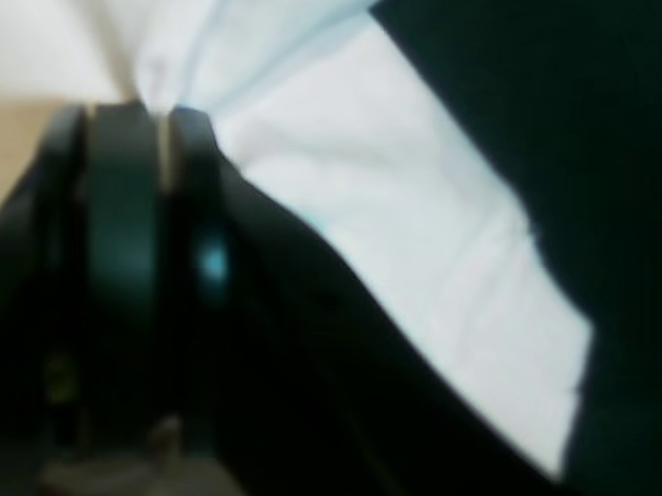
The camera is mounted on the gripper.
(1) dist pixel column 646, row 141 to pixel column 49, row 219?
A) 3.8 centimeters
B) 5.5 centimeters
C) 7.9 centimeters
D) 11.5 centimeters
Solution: D)
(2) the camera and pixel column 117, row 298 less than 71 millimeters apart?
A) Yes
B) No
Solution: B)
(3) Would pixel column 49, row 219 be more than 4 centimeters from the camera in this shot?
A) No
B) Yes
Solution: B)
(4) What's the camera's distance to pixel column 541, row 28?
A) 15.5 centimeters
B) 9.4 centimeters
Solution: A)
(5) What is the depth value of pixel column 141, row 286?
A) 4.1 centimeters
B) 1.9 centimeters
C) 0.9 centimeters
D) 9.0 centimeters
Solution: D)
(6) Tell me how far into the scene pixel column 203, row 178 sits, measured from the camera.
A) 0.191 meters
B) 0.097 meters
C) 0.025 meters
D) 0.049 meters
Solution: B)
